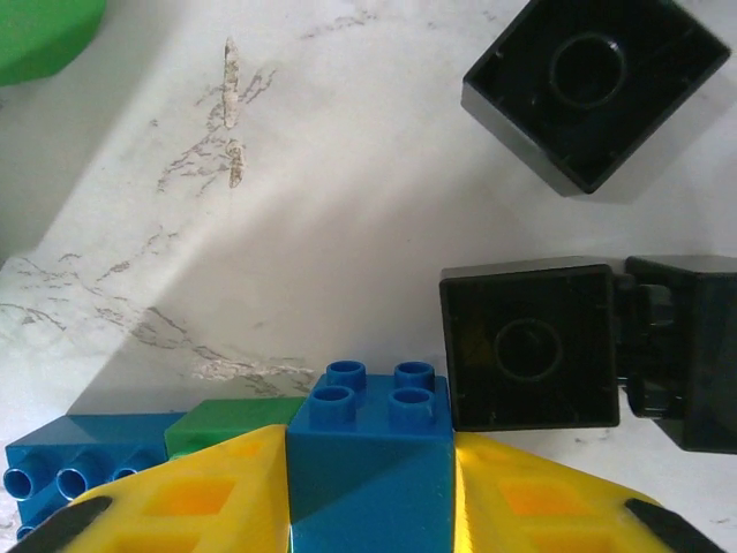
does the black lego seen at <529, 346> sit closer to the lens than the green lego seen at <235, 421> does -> yes
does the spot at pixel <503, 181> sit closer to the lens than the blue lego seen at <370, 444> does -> no
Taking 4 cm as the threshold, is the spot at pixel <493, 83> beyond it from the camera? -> yes
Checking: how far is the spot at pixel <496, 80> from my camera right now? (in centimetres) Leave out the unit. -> 8.2
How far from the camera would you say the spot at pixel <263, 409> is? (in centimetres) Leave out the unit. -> 11.7
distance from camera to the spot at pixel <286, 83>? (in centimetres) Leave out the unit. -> 11.2
